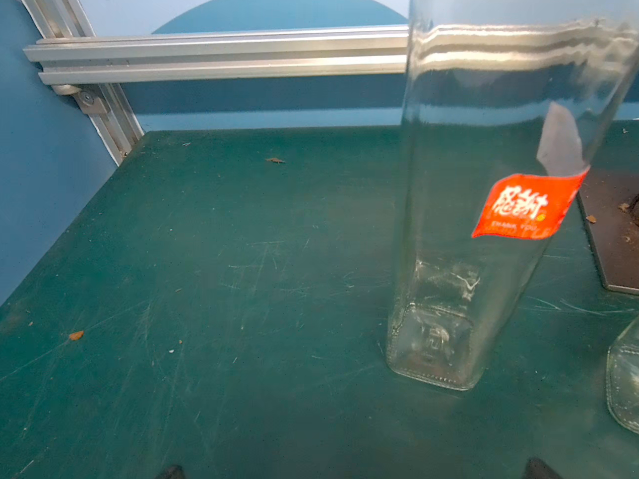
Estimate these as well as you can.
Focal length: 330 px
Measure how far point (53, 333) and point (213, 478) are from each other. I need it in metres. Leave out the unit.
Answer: 0.150
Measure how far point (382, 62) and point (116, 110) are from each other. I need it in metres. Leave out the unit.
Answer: 0.294
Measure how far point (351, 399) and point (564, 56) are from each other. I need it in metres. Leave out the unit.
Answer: 0.160
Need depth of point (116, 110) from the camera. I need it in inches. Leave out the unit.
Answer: 16.2
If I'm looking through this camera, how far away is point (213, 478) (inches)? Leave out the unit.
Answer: 6.1
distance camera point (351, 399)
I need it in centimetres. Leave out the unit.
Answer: 17.3
